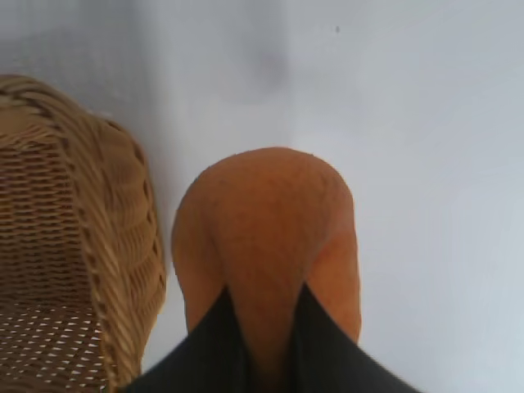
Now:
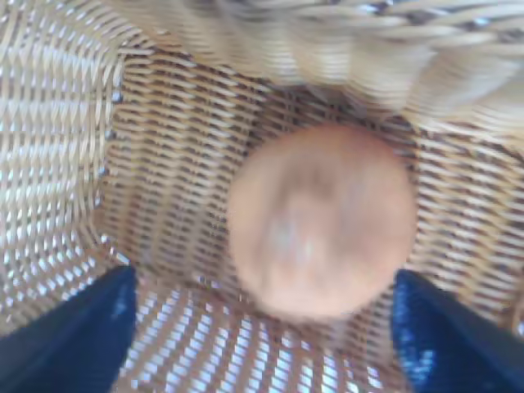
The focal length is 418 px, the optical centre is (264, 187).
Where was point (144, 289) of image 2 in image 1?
out of view
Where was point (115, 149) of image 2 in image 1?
out of view
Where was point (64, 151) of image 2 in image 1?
out of view
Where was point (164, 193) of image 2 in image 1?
out of view
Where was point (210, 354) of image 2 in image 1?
out of view
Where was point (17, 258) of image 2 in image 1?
out of view
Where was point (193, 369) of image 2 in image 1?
out of view
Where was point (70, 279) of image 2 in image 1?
out of view
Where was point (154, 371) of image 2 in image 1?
out of view
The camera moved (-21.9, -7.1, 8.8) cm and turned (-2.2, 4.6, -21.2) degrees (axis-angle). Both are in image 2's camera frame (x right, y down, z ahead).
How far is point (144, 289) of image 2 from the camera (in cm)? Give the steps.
Same point in image 1: out of view, so can't triangulate
Depth ≈ 23.5 cm
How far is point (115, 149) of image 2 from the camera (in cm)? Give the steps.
Same point in image 1: out of view, so can't triangulate
Depth ≈ 23.6 cm
